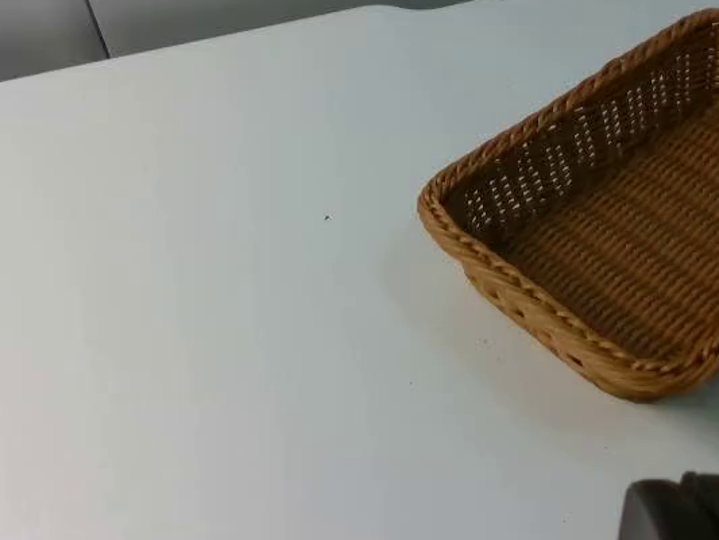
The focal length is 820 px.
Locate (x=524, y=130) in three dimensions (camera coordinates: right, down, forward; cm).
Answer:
(10.3, -8.7, 52.1)

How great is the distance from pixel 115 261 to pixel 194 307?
0.078 meters

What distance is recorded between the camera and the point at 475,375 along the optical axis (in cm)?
47.6

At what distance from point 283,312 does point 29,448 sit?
167mm

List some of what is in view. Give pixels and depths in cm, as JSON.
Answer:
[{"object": "basket", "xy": [637, 219], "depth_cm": 53.3}]

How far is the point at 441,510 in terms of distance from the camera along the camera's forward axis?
1.383ft

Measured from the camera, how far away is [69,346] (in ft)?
1.728

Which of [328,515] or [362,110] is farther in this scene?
[362,110]

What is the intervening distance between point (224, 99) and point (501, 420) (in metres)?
0.380

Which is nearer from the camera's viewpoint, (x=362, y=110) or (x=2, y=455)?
(x=2, y=455)

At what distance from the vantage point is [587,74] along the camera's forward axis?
2.170 feet

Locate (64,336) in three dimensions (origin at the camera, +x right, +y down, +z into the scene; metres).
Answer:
(-0.188, 0.043, 0.533)

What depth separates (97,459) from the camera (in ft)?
1.531

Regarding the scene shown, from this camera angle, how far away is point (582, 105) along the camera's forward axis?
0.535 m

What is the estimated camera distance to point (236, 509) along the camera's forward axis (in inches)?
17.14

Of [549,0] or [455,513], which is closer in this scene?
[455,513]

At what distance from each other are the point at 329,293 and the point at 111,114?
286mm

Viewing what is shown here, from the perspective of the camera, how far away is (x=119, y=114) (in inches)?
27.38
